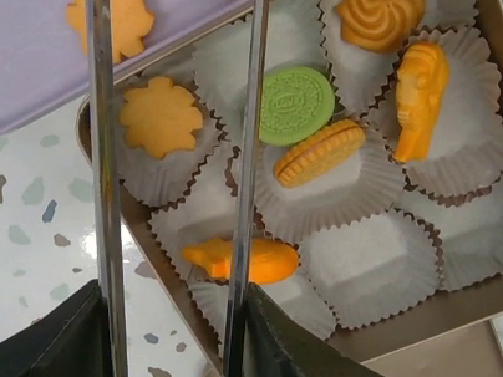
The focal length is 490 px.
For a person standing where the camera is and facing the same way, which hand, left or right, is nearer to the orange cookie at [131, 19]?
left
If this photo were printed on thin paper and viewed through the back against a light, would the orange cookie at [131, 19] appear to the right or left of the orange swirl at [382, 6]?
right
